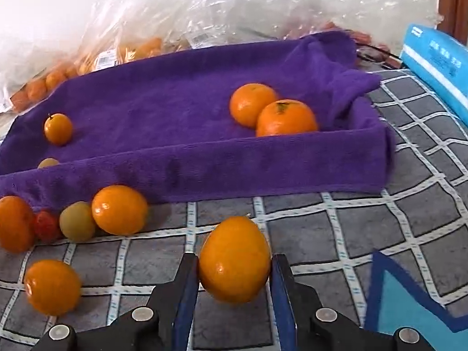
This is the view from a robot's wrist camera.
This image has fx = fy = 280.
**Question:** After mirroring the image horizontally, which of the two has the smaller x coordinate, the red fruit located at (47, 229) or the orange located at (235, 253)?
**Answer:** the orange

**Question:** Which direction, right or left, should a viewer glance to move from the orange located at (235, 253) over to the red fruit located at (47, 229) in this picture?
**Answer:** left

